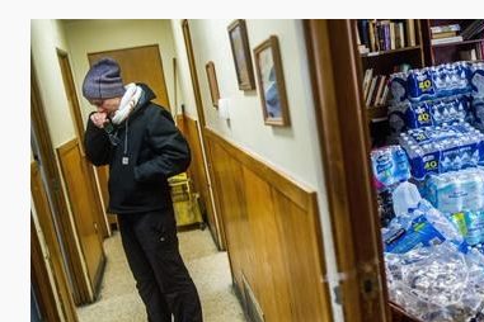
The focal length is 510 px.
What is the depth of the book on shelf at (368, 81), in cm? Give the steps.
Endpoints: (368, 68), (364, 91)
Physical size ≈ 17.0 cm
Apparent size = √((368 - 364)² + (91 - 68)²) = 23 px
Depth = focal length · physical size / apparent size = 510 · 17.0 / 23 = 377.0 cm
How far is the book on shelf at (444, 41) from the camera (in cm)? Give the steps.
Endpoints: (430, 41), (462, 40)
Physical size ≈ 24.1 cm
Apparent size = √((462 - 430)² + (41 - 40)²) = 32 px
Depth = focal length · physical size / apparent size = 510 · 24.1 / 32 = 384.1 cm
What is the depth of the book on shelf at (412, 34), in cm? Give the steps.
Endpoints: (410, 19), (412, 46)
Physical size ≈ 20.5 cm
Apparent size = √((412 - 410)² + (46 - 19)²) = 27 px
Depth = focal length · physical size / apparent size = 510 · 20.5 / 27 = 387.2 cm
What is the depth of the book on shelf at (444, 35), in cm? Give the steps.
Endpoints: (432, 36), (456, 34)
Physical size ≈ 18.7 cm
Apparent size = √((456 - 432)² + (36 - 34)²) = 24 px
Depth = focal length · physical size / apparent size = 510 · 18.7 / 24 = 397.4 cm
